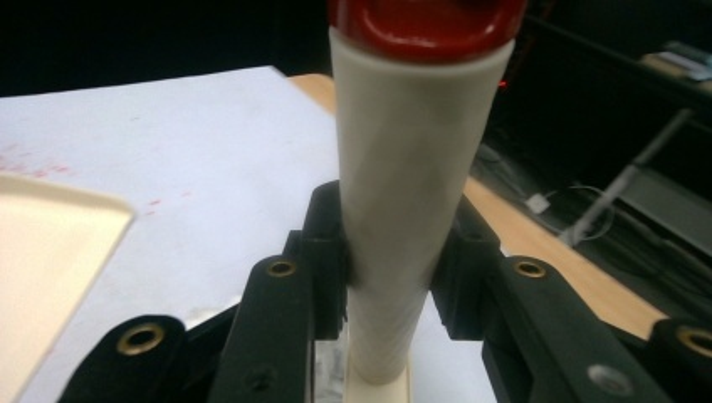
farther one between point <180, 135> and point <29, 383>: Point <180, 135>.
point <101, 205> depth (from camera): 11 inches.
red cap pixel: <429, 20>
